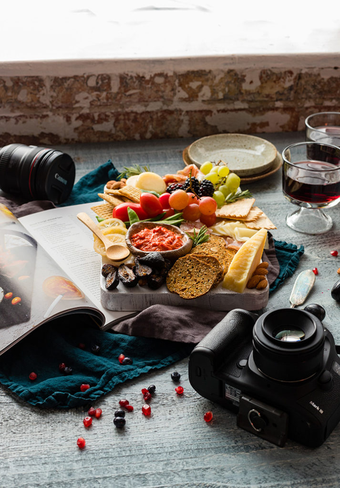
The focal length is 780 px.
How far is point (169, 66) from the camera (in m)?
1.478
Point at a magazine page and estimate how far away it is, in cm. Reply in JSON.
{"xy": [73, 249], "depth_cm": 112.4}
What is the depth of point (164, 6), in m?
1.849
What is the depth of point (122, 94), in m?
1.501
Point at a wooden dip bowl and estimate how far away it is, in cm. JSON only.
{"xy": [163, 253], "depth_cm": 101.8}
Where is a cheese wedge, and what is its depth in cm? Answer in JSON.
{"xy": [245, 262], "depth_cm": 99.4}
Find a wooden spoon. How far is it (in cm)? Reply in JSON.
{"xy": [108, 245], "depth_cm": 104.9}
